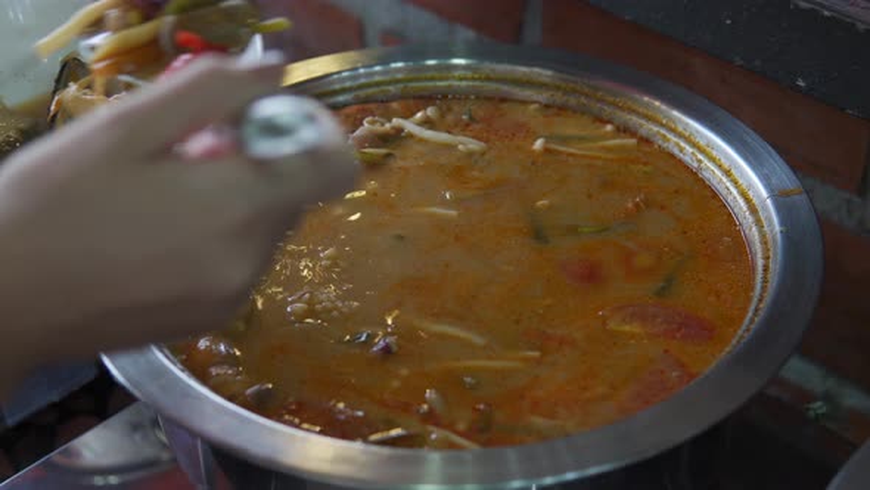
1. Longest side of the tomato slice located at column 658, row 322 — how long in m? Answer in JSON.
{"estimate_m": 0.055}
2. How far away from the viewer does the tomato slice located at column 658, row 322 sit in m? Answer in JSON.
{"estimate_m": 0.685}
